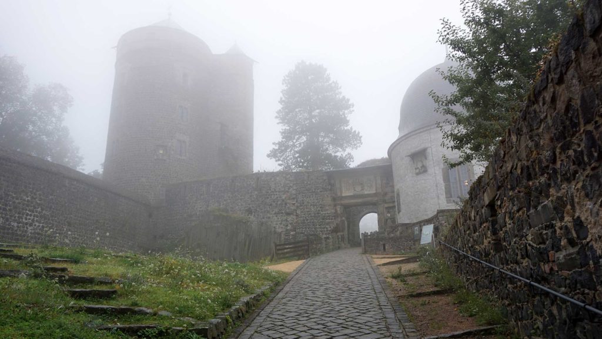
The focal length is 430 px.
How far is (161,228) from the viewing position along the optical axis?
2850cm

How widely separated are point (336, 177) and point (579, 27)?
23995 mm

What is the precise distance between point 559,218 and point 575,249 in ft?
1.04

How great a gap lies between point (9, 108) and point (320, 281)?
34.2 metres

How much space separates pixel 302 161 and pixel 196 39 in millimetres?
13543

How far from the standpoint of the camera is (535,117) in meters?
3.83

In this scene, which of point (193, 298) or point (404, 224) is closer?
point (193, 298)

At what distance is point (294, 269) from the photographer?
14445 mm

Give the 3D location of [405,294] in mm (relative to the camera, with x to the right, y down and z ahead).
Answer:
(2015, 2405, 8289)

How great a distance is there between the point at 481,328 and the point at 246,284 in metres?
4.99

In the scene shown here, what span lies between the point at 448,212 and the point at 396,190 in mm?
8759

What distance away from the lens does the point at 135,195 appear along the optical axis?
27297 millimetres

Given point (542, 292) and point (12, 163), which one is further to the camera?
point (12, 163)

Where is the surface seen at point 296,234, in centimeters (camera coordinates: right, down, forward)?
(-30, 391, 2589)

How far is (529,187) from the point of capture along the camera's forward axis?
407 cm

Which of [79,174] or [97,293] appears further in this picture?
[79,174]

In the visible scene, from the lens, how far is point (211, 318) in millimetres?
5840

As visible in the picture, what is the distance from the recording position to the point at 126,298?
634cm

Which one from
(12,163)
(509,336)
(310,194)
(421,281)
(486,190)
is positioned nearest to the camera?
(509,336)

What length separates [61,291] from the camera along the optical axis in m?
6.15

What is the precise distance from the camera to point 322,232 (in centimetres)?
2567

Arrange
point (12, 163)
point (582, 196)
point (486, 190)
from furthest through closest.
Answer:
point (12, 163) → point (486, 190) → point (582, 196)

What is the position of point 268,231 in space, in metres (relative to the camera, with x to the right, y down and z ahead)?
(-1.85, 3.61, 24.98)
